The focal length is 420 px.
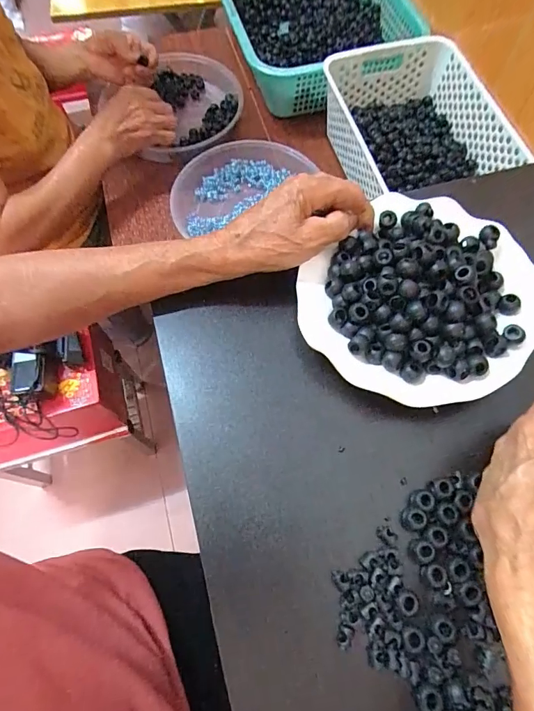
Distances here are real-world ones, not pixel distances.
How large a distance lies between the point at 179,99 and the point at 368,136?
385 millimetres

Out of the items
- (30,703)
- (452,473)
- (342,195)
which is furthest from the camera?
(342,195)

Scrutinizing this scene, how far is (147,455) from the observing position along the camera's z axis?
3.512ft

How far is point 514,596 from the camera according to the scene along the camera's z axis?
0.191 metres

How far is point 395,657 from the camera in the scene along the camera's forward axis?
24.0cm

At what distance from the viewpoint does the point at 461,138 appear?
0.640m

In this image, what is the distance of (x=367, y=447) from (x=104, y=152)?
0.572m

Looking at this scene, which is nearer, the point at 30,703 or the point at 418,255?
the point at 30,703

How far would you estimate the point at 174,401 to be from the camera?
31.5cm

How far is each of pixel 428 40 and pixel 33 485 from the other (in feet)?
3.822

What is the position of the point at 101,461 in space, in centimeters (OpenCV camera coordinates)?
(-41.9, 27.0, 106.7)

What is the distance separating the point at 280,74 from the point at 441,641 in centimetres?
72.9

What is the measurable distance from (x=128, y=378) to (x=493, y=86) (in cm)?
92.6

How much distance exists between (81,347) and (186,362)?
0.515 m

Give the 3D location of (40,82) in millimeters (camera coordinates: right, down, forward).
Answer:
(-393, -472, 755)

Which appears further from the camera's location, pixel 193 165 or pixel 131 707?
pixel 193 165

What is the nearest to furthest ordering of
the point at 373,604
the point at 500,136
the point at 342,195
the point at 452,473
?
the point at 373,604 < the point at 452,473 < the point at 342,195 < the point at 500,136

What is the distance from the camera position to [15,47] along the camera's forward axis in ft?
2.447

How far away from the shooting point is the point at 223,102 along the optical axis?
0.751 m

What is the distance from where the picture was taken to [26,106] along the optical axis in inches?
27.63

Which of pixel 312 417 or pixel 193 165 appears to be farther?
pixel 193 165

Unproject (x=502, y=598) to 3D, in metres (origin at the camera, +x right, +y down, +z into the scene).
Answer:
(0.113, 0.116, 0.194)

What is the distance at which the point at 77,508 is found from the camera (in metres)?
1.010
